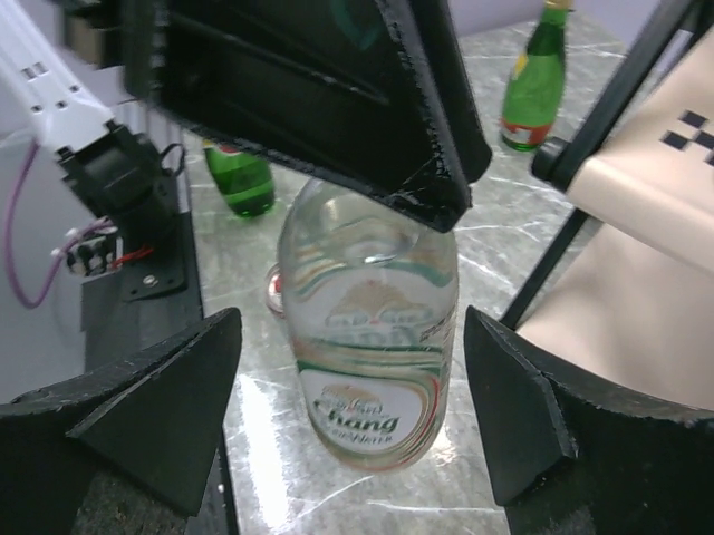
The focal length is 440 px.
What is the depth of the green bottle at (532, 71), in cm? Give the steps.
Physical size ≈ 5.9 cm
Edges: (514, 66), (564, 81)
Apparent size = √((564 − 514)² + (81 − 66)²) = 52 px
Distance from the camera = focal length × physical size / apparent size = 440 × 5.9 / 52 = 49.9 cm
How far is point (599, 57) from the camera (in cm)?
67.9
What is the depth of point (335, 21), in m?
0.096
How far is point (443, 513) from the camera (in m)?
0.344
